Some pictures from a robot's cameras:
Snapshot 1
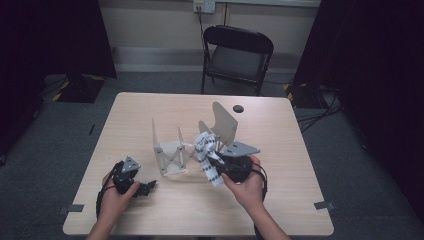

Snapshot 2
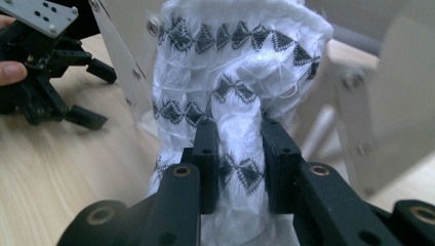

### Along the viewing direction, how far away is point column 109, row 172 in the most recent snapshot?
~9.4 inches

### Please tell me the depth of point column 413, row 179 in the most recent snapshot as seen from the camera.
~9.6 inches

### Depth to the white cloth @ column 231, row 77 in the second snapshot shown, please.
~3.7 inches

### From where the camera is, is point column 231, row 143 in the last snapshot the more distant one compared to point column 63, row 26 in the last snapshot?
no

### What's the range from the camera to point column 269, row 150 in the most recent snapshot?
~3.2 inches

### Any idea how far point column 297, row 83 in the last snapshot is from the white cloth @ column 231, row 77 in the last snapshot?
~1.1 inches

